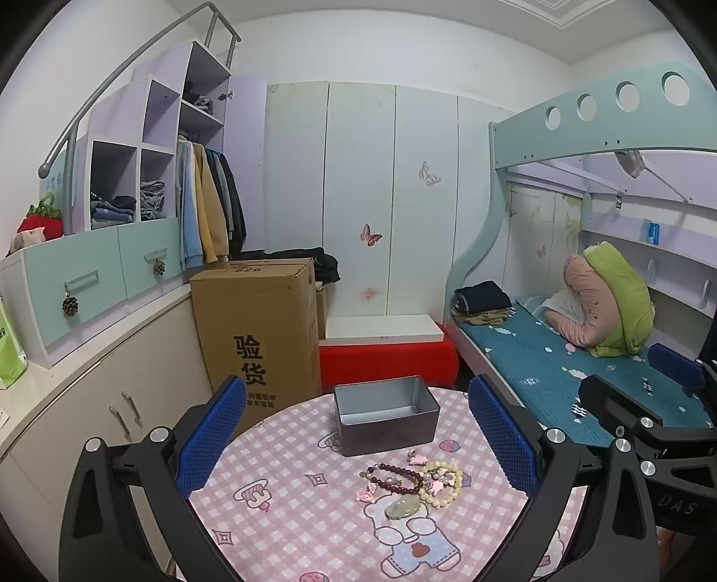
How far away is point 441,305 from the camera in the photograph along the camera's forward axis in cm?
177.1

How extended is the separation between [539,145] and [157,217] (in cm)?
174.3

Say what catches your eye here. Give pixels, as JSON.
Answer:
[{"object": "dark bead bracelet", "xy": [395, 479]}, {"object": "tin box", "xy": [385, 413]}]

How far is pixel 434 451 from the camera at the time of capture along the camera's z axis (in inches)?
14.26

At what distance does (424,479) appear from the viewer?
1.018 feet

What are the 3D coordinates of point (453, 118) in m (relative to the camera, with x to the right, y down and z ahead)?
(0.585, -1.136, 1.393)

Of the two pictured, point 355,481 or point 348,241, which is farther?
point 348,241

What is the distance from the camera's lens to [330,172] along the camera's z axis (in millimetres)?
1482

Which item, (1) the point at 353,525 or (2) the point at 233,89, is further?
(2) the point at 233,89

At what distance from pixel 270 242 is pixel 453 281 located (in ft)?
3.791

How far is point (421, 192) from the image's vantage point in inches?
60.79

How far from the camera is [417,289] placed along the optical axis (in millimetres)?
1731

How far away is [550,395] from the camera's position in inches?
32.88

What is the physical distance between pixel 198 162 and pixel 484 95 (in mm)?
1768

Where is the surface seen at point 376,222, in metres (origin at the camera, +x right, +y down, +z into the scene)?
(0.097, -0.460, 1.589)

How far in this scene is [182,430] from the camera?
6.8cm

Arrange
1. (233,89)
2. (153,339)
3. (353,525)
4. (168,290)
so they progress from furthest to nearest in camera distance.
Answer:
(233,89)
(168,290)
(153,339)
(353,525)

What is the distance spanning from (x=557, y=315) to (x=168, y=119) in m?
2.256
